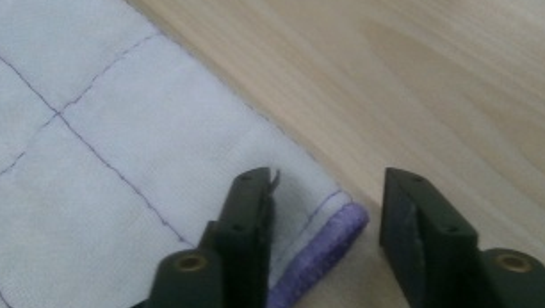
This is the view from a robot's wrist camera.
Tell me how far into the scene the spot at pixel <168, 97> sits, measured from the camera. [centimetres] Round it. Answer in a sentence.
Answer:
The spot at pixel <168, 97> sits 14 centimetres from the camera.
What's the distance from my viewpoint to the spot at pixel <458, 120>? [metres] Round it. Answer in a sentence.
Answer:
Relative to the camera, the spot at pixel <458, 120> sits at a depth of 0.12 metres.
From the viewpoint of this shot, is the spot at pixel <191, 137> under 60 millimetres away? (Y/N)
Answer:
N
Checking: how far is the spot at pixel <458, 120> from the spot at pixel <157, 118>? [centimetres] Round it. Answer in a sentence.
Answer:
The real-world distance between the spot at pixel <458, 120> and the spot at pixel <157, 118> is approximately 10 centimetres.
